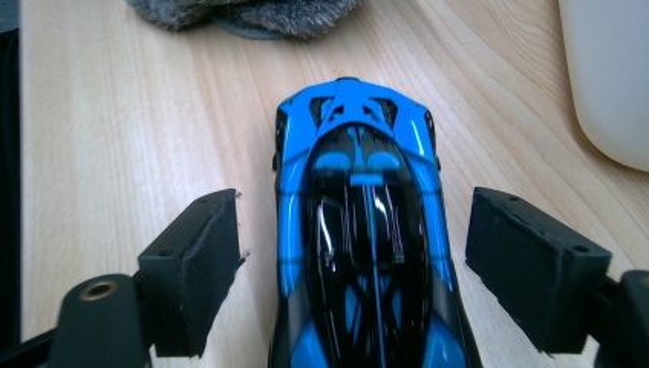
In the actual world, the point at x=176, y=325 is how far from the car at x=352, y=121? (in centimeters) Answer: 9.4 centimeters or so.
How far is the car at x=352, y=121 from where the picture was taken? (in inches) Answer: Maybe 5.2 inches.
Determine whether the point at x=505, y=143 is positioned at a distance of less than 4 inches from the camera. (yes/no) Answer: no
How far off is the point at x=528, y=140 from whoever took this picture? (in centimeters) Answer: 16.9 centimeters, roughly.
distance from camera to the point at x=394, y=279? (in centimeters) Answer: 8.5 centimeters from the camera.
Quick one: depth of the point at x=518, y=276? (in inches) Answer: 3.0 inches.
